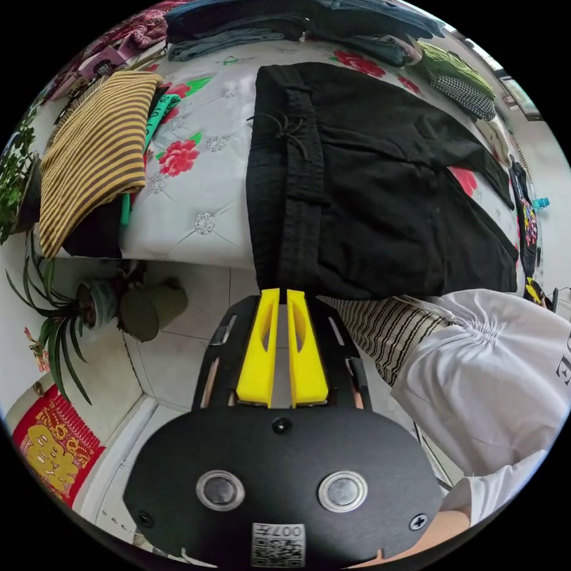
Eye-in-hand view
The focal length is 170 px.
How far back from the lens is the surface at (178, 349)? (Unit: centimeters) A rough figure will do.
I'd say 138 cm.
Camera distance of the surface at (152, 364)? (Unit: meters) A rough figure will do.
1.42 m.
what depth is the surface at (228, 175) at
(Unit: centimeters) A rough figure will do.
Close to 28 cm.
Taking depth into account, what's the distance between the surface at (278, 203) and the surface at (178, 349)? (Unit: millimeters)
It comes to 1673 mm.
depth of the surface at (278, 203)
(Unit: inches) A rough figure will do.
I'd say 11 in.
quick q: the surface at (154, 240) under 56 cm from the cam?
yes
